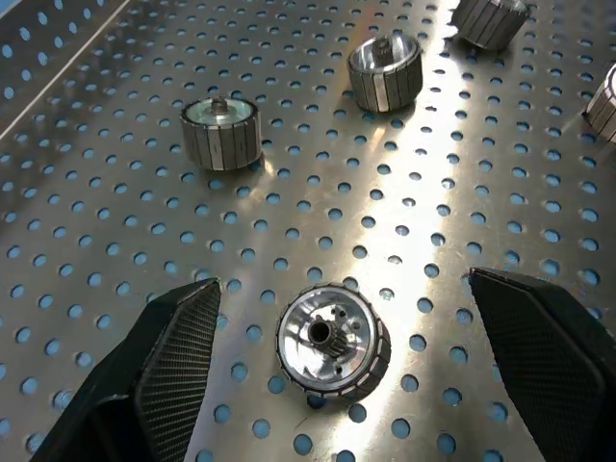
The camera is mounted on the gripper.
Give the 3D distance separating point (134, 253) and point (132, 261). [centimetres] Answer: 0.4
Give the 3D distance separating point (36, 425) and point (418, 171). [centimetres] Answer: 19.1
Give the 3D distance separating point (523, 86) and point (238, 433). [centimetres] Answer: 23.0
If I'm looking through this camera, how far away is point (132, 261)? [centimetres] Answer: 17.1
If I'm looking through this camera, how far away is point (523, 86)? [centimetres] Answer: 21.5
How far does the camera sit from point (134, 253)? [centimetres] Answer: 17.3
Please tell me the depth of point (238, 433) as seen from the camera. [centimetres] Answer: 13.2
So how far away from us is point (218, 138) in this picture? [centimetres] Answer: 17.3
